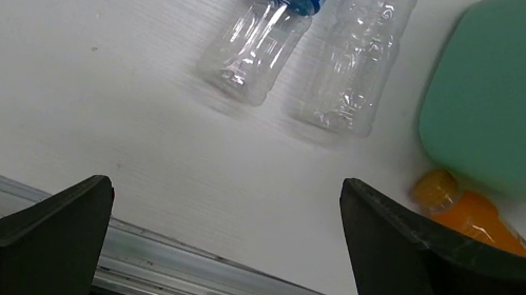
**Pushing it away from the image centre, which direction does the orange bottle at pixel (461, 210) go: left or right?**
right

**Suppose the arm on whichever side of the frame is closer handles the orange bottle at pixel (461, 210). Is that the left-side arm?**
no

